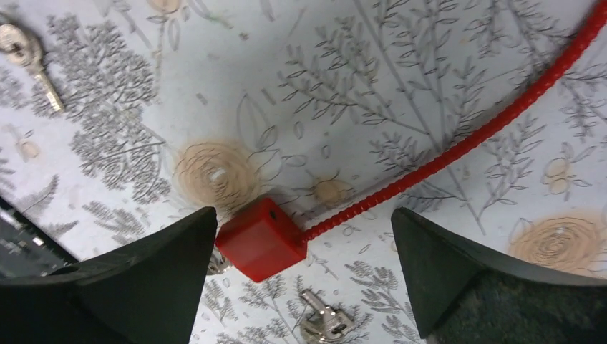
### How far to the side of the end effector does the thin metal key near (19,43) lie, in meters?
left 0.113

